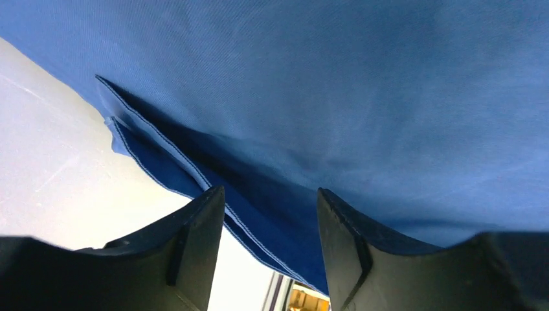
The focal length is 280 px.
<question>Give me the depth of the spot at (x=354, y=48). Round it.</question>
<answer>~0.08m</answer>
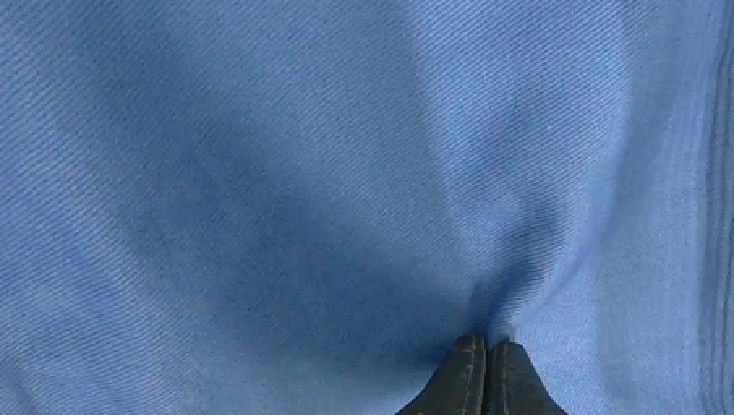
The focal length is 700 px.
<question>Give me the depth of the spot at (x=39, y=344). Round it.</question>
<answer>~0.13m</answer>
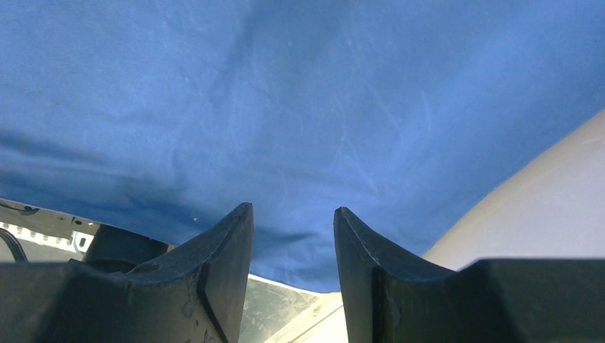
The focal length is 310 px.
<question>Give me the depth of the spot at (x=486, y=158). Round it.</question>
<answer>~0.28m</answer>
